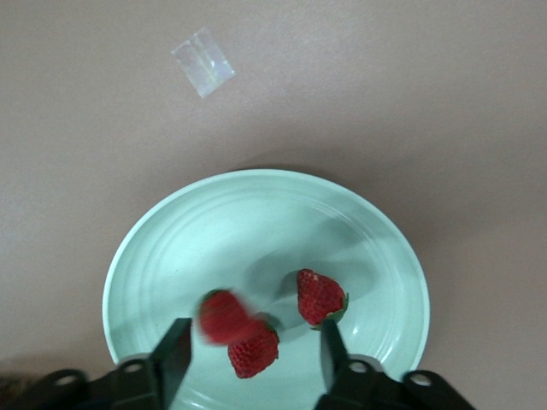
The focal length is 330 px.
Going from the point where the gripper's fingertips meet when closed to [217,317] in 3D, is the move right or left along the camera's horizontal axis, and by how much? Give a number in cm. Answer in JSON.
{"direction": "left", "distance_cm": 2.2}

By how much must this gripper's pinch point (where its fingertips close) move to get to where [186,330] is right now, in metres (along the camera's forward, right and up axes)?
(-0.016, -0.030, 0.008)

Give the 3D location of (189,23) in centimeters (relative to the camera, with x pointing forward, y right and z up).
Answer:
(17.9, -4.7, 10.1)

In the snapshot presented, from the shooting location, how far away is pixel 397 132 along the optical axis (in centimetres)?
19.5

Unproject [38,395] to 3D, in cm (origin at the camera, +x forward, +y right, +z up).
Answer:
(9.6, -7.0, -5.5)

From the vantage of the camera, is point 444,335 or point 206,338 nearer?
point 206,338

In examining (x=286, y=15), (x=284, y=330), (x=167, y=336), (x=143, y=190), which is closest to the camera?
(x=167, y=336)

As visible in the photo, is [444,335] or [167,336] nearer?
[167,336]

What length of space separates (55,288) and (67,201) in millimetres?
64

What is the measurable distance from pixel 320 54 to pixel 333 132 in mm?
44

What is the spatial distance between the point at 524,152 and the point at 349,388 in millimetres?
184

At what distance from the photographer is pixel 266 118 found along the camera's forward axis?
193 millimetres

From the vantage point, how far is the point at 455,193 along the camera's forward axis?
0.673 ft

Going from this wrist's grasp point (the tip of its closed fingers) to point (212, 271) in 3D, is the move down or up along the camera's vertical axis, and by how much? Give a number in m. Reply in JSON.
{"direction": "up", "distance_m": 0.022}

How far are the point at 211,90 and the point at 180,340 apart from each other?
133 mm

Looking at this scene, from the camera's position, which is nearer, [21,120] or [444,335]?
[21,120]

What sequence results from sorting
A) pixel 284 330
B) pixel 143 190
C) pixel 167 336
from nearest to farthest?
pixel 167 336, pixel 143 190, pixel 284 330

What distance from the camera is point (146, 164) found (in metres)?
0.200

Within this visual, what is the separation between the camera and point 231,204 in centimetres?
19.8

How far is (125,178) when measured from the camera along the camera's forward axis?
0.202 metres

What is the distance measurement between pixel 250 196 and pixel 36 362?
0.665ft

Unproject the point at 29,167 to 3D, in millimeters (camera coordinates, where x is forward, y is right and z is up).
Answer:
(200, -150, 25)

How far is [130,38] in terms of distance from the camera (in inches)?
7.13

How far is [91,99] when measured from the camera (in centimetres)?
19.0

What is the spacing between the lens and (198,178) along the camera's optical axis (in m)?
0.203

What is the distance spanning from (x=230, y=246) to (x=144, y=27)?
133 millimetres

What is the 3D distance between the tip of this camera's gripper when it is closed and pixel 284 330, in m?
0.066
